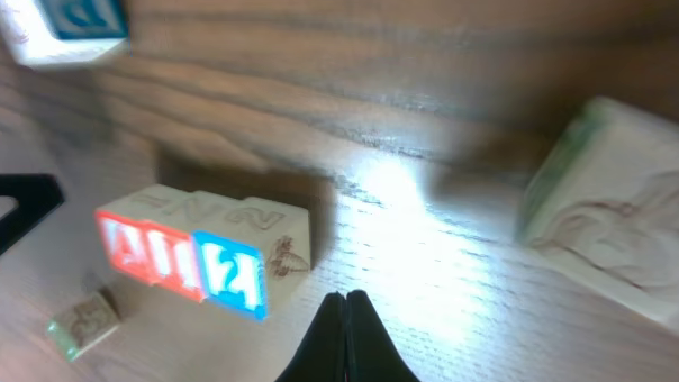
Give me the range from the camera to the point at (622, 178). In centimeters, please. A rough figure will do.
approximately 6 cm
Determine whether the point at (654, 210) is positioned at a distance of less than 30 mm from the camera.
no
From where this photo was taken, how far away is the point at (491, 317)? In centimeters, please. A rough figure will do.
approximately 12 cm
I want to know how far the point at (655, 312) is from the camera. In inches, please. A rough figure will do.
approximately 3 in
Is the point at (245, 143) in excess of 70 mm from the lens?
yes
